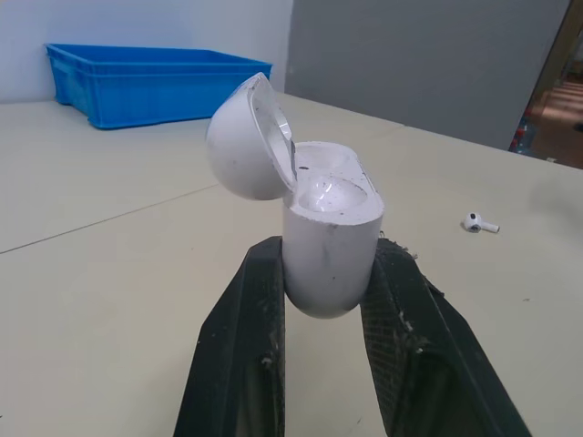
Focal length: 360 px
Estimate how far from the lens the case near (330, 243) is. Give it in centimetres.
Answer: The camera is 6.8 cm from the case near (330, 243).
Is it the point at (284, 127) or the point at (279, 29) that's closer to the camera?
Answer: The point at (284, 127) is nearer the lens.
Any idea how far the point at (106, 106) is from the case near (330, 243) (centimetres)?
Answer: Around 46.8 cm, point to point.
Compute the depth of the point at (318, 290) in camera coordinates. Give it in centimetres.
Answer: Roughly 7.4 cm.
